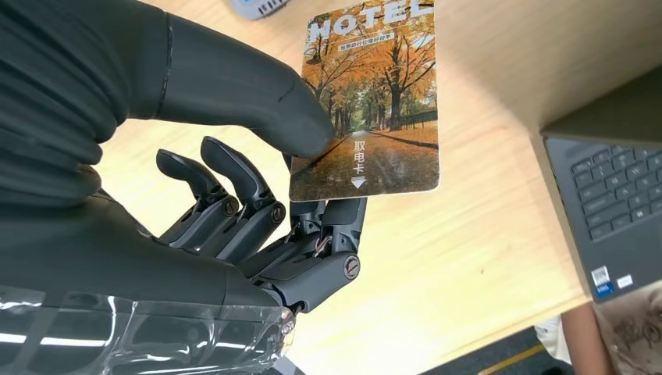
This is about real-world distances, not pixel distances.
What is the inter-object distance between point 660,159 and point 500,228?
147 millimetres

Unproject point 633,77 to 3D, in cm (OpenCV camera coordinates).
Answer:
(25.1, -9.5, 27.6)

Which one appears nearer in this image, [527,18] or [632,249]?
[527,18]

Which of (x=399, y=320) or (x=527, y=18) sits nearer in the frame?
(x=527, y=18)

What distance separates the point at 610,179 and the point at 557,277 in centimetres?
13.1

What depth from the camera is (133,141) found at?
11.86 inches

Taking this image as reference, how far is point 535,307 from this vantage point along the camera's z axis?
400mm

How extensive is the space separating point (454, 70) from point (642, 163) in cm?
20.0

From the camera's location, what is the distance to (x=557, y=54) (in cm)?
26.6

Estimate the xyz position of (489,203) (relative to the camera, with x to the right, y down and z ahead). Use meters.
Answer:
(0.156, 0.011, 0.329)

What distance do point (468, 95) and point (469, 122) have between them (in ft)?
0.076

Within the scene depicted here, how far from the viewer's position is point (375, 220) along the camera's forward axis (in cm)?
33.0

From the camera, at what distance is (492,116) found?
288mm

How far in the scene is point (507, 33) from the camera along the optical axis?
0.258 m

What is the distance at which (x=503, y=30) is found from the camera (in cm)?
25.7

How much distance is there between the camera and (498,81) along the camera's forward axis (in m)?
0.274

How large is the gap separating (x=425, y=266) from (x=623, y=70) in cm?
24.2

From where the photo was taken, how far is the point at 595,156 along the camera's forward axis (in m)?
0.295

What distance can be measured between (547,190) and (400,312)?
0.667 feet

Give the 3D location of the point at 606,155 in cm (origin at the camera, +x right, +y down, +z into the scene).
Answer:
(24.6, -3.2, 29.6)
